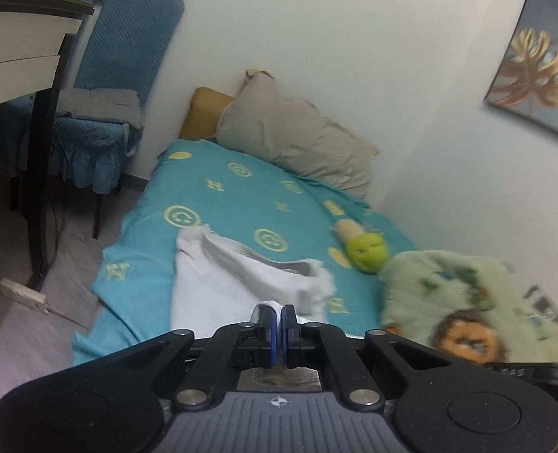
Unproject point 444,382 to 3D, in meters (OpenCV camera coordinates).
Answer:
(0.042, 0.039, 0.058)

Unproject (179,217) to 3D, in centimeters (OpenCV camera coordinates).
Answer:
(-20.2, -1.9, 57.8)

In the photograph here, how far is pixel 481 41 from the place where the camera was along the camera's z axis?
105.5 centimetres

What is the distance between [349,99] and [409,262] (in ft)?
3.045

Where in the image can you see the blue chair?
[126, 57]

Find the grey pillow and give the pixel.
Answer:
[296,136]

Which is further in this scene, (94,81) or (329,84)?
(329,84)

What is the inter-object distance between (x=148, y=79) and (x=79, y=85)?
31.0cm

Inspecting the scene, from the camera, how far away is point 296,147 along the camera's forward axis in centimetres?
109.5

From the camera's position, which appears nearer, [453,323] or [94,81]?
[453,323]

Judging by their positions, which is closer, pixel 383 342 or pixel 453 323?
pixel 383 342

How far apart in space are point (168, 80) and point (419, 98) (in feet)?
3.937

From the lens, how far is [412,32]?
1.106m

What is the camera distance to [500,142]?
0.947 meters

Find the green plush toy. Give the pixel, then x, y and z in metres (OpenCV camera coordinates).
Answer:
(367, 252), at (0.234, 0.068, 0.755)

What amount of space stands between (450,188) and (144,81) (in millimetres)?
1395

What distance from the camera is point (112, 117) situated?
78.2cm

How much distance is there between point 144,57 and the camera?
3.148 ft

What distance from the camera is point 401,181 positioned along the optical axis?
1.478 metres

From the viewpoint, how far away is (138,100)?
0.986 m
